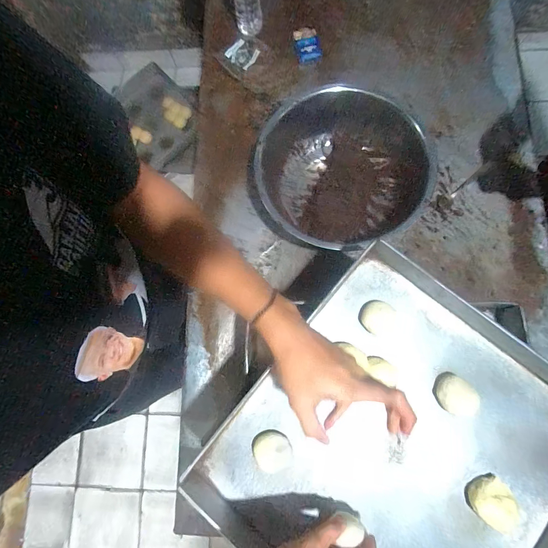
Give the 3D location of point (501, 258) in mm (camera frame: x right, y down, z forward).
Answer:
(523, -35, 718)

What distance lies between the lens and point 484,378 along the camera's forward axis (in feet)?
1.60

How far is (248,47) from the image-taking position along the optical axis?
0.84m

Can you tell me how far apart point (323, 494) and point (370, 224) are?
1.757 ft

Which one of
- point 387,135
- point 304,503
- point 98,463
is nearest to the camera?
point 304,503

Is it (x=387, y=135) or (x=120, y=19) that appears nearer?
(x=387, y=135)

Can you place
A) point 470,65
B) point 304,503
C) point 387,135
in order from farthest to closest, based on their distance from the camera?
point 470,65, point 387,135, point 304,503

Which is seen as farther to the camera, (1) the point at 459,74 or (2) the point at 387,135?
(1) the point at 459,74

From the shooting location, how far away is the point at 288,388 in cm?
33.6

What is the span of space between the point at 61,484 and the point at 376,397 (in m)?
1.60

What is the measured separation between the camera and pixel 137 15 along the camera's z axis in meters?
1.59

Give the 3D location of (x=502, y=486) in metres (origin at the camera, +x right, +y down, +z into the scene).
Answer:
(0.325, 0.302, 0.445)

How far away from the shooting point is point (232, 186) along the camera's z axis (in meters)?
0.78

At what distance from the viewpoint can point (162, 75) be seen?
166.5 centimetres

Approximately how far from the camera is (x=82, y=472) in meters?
1.33

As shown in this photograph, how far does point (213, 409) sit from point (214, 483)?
7.95 inches

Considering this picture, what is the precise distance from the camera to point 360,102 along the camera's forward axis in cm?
68.8

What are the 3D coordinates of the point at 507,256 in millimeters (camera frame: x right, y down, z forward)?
(535, -40, 718)

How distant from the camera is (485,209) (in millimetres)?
740

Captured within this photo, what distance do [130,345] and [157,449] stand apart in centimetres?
122.2

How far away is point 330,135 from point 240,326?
1.651 feet

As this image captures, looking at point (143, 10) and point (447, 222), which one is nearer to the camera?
point (447, 222)

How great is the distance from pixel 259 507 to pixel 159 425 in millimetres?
1068
